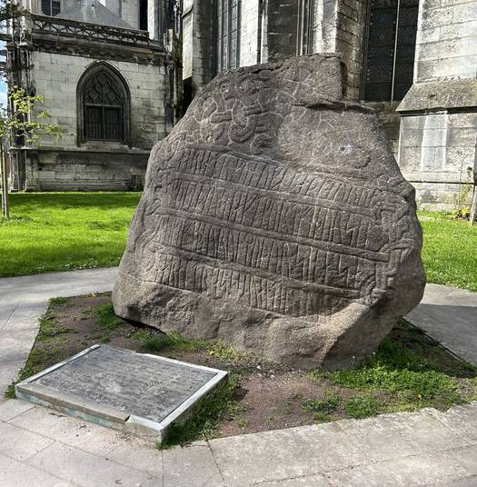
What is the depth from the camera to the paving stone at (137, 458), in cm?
226.6
